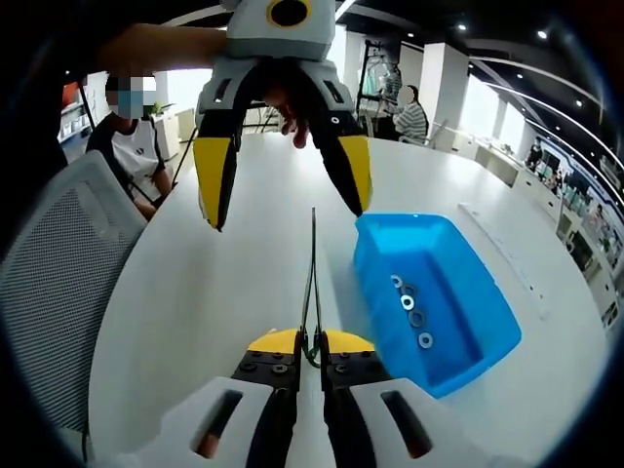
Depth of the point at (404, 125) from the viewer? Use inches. about 64.8 inches
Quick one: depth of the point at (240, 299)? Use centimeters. about 17.1 centimeters
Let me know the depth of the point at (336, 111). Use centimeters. about 11.6 centimeters
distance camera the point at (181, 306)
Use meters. about 0.156 meters
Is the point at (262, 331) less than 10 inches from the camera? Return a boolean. true
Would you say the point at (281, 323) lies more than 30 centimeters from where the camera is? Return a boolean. false
